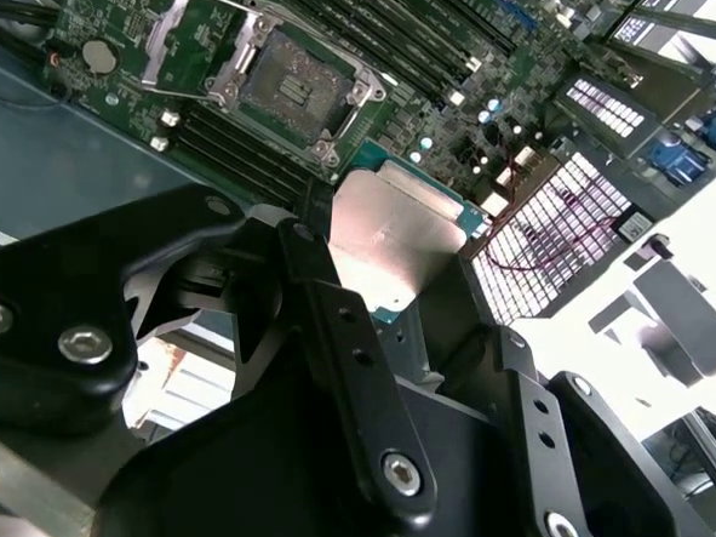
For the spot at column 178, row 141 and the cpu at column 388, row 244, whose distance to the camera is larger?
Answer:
The spot at column 178, row 141
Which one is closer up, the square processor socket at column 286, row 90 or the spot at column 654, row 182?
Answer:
The spot at column 654, row 182
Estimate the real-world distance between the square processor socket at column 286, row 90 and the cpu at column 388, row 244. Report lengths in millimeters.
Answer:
206 millimeters
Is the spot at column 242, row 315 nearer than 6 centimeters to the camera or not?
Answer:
No
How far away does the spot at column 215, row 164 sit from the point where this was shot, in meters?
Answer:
0.340 meters
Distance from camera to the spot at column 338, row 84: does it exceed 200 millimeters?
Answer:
Yes
